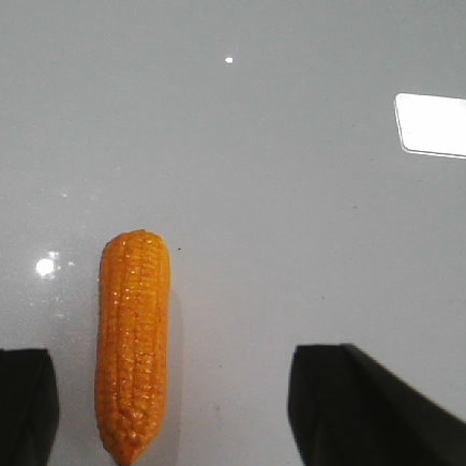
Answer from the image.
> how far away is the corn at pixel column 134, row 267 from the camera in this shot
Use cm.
30.6 cm
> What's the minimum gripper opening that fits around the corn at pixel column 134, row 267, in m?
0.037 m
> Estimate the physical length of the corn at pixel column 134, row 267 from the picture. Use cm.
13.2 cm
